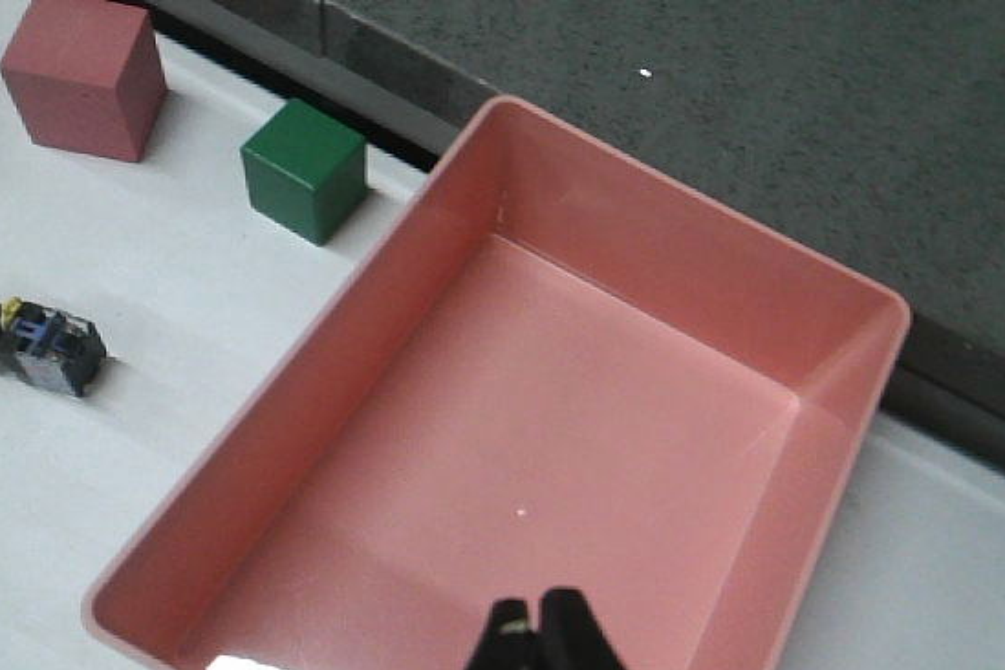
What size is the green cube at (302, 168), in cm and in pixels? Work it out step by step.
Actual size ≈ 6.7 cm
Opposite edges: (251, 139), (359, 201)
Size in the image = √((359 − 251)² + (201 − 139)²) = 125 px
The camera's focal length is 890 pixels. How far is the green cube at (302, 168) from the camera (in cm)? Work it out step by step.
Depth = focal length × actual size ÷ size in the image = 890 × 6.7 ÷ 125 = 47.7 cm
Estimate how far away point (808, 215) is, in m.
0.460
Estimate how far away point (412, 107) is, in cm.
50.5
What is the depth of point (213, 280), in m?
0.496
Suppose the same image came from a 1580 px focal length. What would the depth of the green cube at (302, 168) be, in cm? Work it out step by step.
Depth = focal length × actual size ÷ size in the image = 1580 × 6.7 ÷ 125 = 84.7 cm
